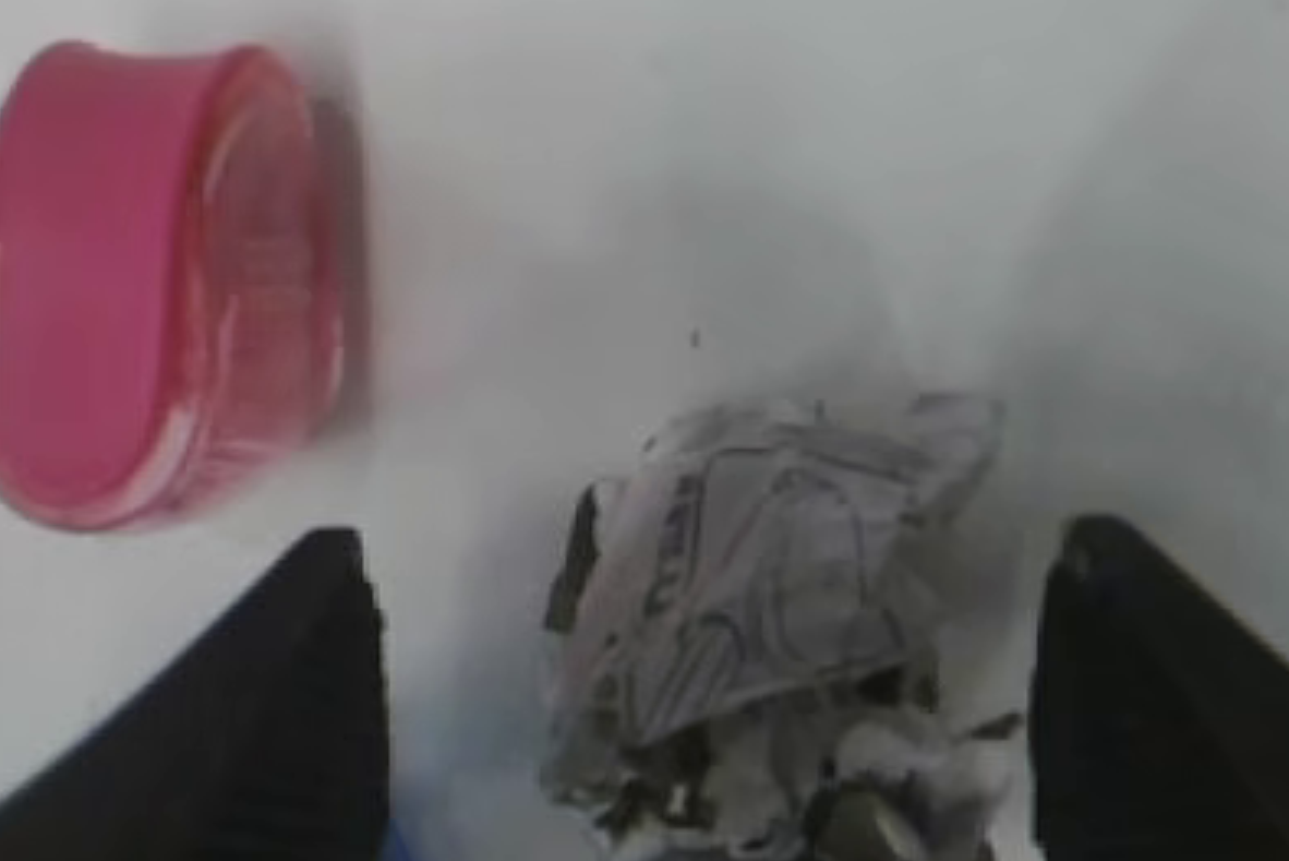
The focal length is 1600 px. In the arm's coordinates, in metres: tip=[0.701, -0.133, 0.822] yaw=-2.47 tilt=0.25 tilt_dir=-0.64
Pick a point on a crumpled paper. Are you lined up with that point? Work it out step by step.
Crumpled paper: at (776, 656)
Where the gripper would land: (704, 540)
Gap right in the picture ≈ 0.006 m
Gap up in the picture ≈ -0.006 m
Picture right, in the arm's axes = (cos(yaw), sin(yaw)) = (cos(-2.47), sin(-2.47)) = (-0.783, -0.622)
Picture up, in the arm's axes = (-sin(yaw), cos(yaw)) = (0.622, -0.783)
Move = gap right × picture right + gap up × picture up = 0.006 × (-0.783, -0.622) + (-0.006) × (0.622, -0.783) = (-0.008, 0.001) m
New position = tip + move = (0.701, -0.133) + (-0.008, 0.001) = (0.693, -0.132) m
Distance to move = √((-0.008)² + 0.001²) = 0.008 m
Lined up (within 0.02 m)? 0.008 < 0.02, so yes
